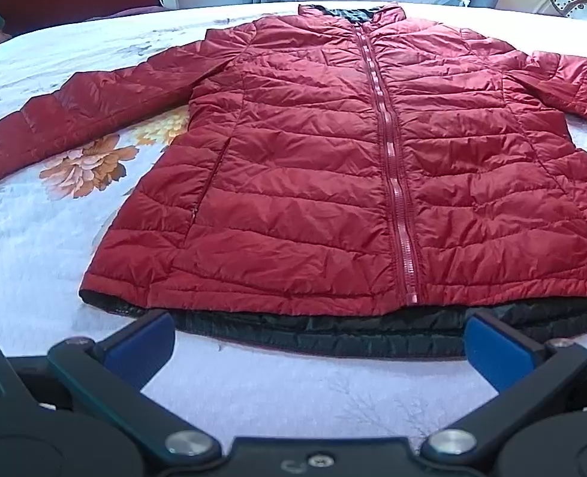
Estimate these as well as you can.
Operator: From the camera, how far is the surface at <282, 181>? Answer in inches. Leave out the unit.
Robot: 15
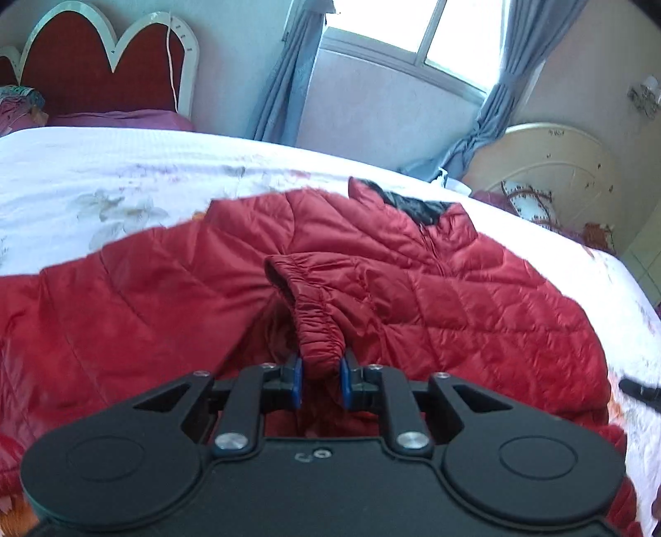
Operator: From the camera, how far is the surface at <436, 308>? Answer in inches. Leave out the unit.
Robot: 9
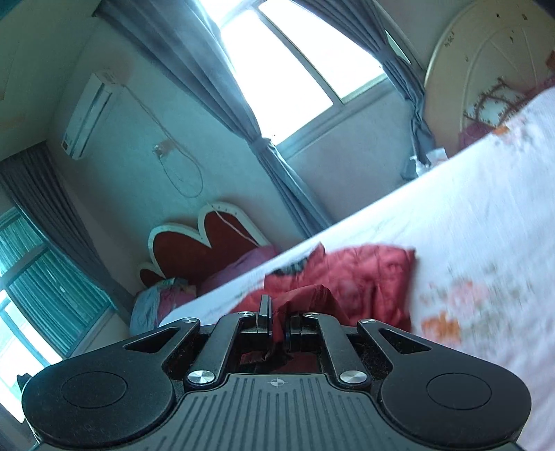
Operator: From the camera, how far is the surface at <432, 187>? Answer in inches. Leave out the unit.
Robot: 19
